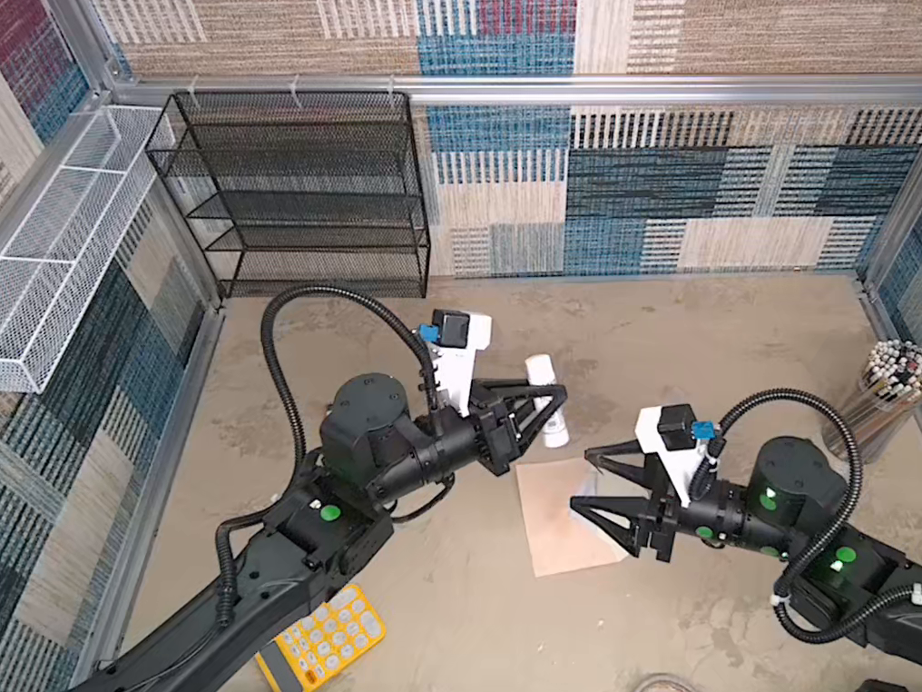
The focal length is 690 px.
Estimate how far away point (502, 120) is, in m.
1.024
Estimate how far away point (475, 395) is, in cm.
62.0
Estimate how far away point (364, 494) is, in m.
0.553
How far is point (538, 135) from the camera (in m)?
1.046
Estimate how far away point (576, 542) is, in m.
0.921
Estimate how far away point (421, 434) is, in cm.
53.2
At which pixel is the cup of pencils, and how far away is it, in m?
(897, 375), 0.863 m
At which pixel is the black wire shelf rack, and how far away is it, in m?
(288, 189), 1.117 m
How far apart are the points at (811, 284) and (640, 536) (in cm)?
78.8
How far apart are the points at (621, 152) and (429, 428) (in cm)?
64.0
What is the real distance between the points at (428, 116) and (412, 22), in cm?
14.5
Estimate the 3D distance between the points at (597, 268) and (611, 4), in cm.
47.2
